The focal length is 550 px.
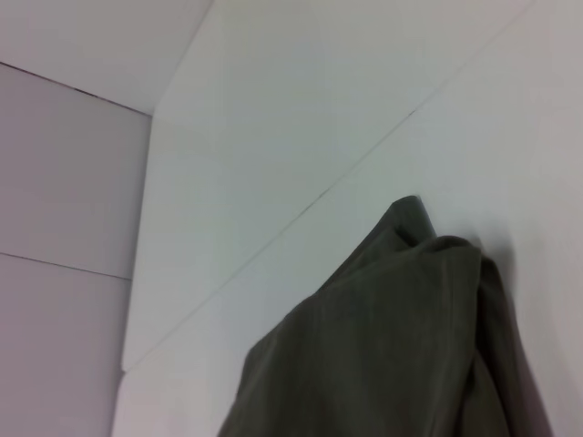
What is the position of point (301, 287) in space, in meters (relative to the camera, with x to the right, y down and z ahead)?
(0.004, 0.058, 0.479)

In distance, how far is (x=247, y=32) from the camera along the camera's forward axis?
0.80 m

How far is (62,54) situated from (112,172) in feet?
0.80

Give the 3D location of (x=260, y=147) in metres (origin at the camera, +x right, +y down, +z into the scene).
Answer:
(-0.041, -0.086, 0.643)

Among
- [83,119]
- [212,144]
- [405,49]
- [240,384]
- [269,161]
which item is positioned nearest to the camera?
[405,49]

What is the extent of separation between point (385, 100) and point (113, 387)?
28.57 inches

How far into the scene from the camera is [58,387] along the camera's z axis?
88.8cm

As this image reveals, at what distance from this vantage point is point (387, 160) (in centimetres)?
41.4

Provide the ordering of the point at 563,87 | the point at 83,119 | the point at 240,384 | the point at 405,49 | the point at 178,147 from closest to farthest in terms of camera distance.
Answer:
the point at 563,87 → the point at 405,49 → the point at 240,384 → the point at 178,147 → the point at 83,119

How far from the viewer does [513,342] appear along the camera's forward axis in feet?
0.89

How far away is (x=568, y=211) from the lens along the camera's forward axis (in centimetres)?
26.9

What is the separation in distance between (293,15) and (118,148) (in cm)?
63.5

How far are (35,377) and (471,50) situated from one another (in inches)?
32.10

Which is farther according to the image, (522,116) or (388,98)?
(388,98)

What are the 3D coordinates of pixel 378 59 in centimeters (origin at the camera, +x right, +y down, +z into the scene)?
(6.8, -13.5, 46.2)

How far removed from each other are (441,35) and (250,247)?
0.980ft

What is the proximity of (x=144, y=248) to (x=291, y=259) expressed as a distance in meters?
0.57

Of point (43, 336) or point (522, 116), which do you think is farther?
point (43, 336)

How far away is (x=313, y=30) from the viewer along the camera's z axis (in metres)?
0.59

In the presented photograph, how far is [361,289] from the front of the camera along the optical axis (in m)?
0.34

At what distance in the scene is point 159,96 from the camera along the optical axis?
47.16 inches

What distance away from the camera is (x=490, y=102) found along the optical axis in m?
0.34
